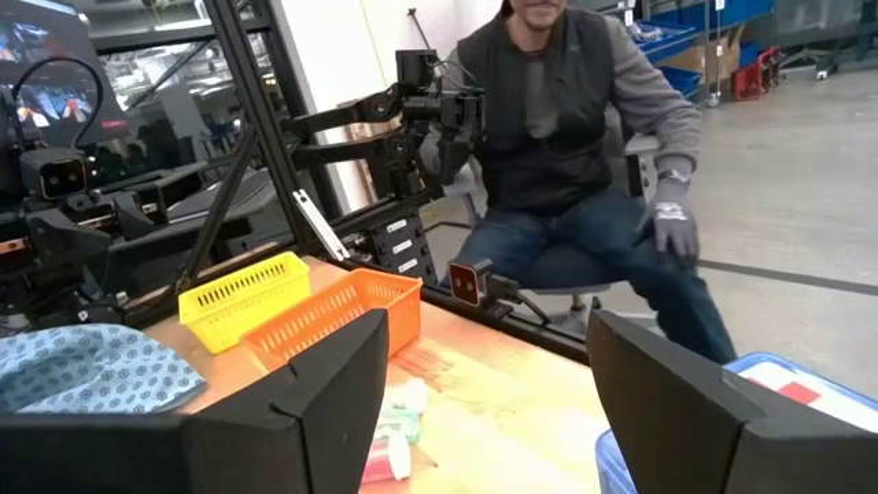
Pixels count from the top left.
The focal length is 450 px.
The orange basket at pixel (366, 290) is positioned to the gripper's left.
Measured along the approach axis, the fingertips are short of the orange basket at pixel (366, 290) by 37.3 centimeters.
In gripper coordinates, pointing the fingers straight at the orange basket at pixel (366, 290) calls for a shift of 10.0 centimeters left and 16.2 centimeters down.
